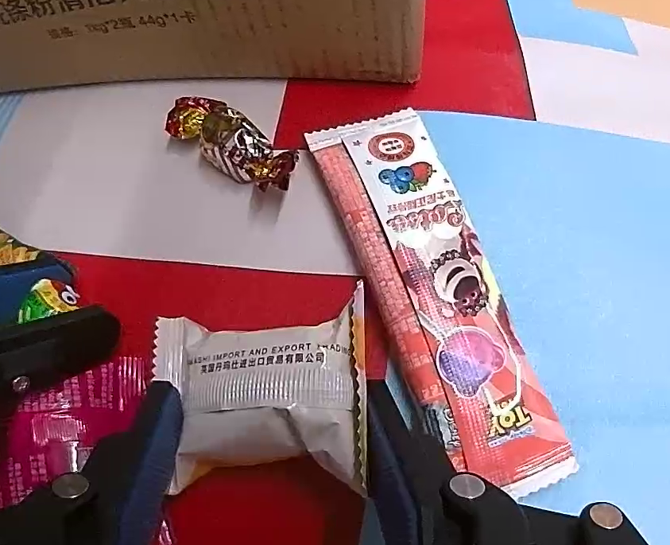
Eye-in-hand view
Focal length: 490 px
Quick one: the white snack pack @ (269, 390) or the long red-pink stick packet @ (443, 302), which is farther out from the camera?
the long red-pink stick packet
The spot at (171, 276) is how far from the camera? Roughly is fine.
153 millimetres
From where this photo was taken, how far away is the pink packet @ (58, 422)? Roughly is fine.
111 millimetres
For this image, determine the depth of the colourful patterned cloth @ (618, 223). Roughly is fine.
145 millimetres
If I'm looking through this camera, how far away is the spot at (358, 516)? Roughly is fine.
118 millimetres
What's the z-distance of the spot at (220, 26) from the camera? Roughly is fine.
157 millimetres
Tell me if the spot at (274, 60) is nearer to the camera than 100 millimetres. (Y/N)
N
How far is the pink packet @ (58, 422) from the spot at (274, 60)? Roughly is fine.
144 millimetres
